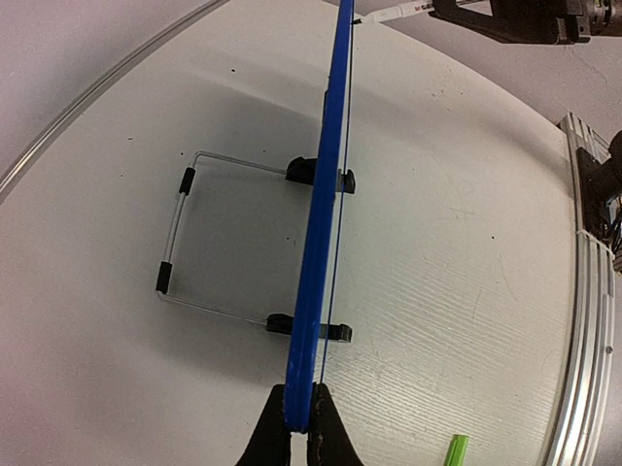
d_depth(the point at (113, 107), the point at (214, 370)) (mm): 110
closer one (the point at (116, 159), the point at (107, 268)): point at (107, 268)
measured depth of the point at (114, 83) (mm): 388
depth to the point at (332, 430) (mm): 67
